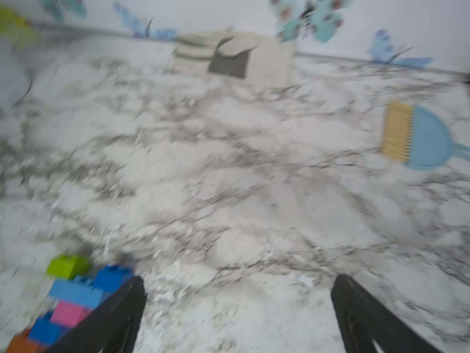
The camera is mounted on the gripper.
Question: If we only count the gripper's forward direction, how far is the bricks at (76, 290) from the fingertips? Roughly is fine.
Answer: 3 inches

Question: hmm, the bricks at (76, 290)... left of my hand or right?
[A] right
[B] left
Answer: B

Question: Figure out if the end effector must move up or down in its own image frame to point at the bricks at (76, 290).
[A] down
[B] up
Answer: A

